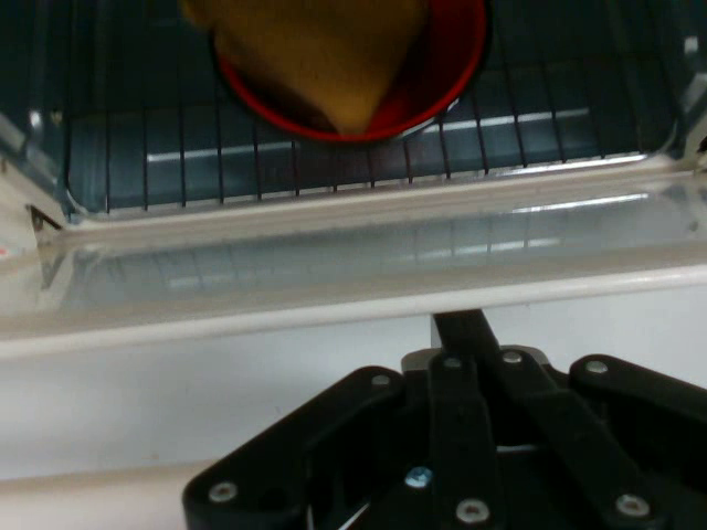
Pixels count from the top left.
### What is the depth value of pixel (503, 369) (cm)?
~14.3 centimetres

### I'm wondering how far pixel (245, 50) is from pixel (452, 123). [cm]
~13.7 centimetres

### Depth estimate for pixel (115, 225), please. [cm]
~42.4 centimetres

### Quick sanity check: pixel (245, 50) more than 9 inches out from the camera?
yes

